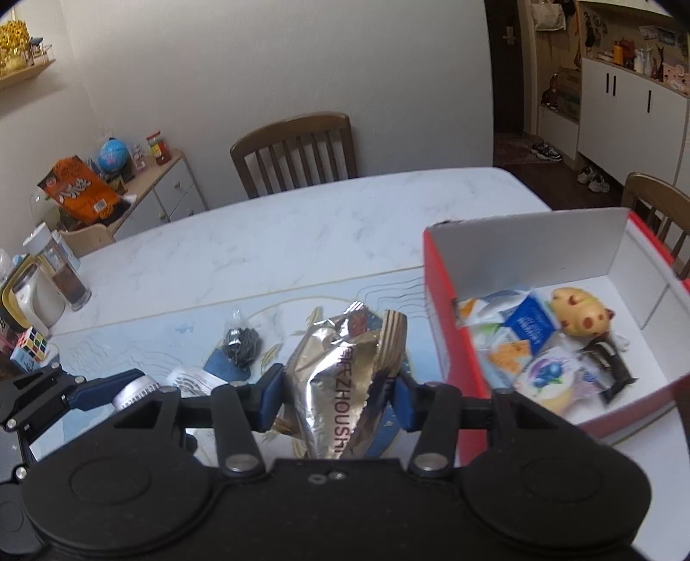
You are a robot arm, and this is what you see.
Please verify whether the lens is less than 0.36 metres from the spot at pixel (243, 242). No.
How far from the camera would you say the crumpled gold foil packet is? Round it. 0.11 metres.
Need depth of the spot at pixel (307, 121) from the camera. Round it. 1.04 metres.
